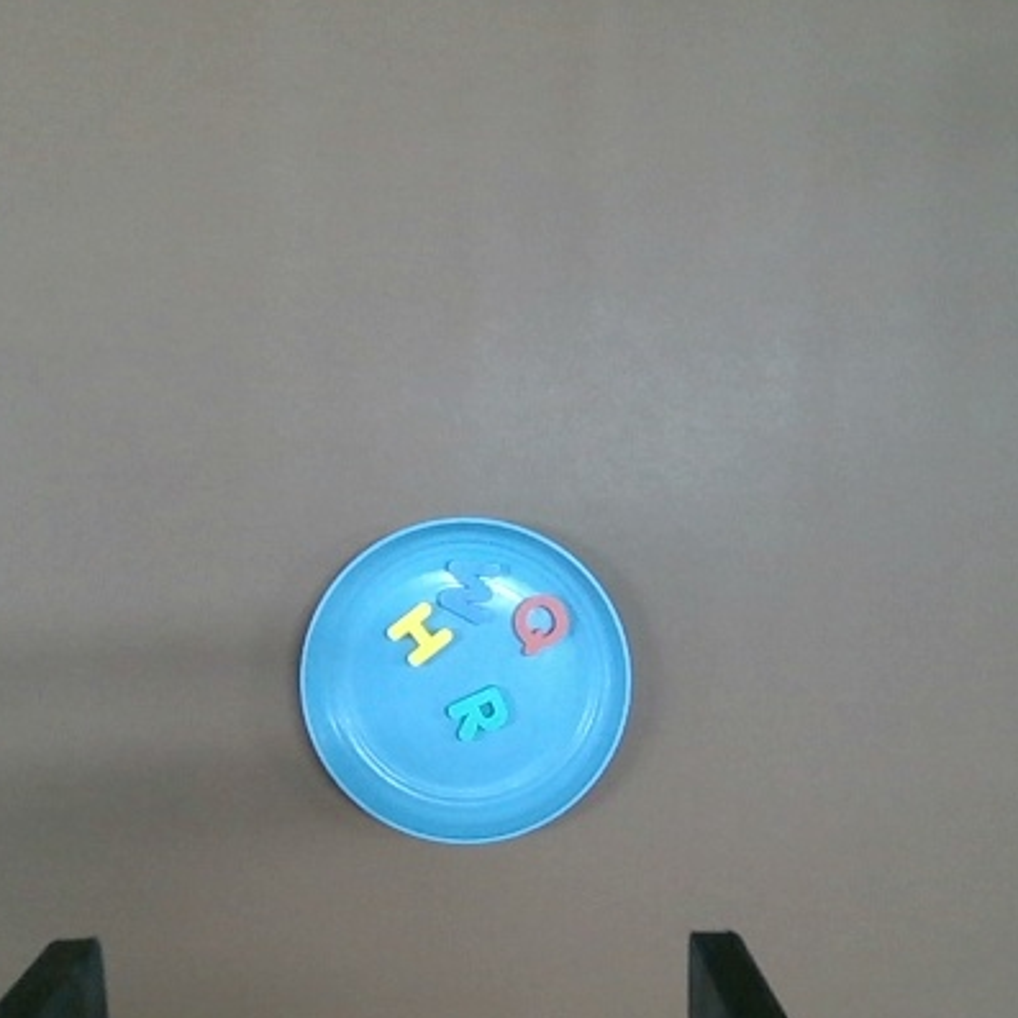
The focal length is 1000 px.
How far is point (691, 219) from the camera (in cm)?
59.8
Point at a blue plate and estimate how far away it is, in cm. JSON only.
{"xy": [467, 657], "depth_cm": 61.3}
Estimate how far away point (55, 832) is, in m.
0.627
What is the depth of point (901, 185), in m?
0.596
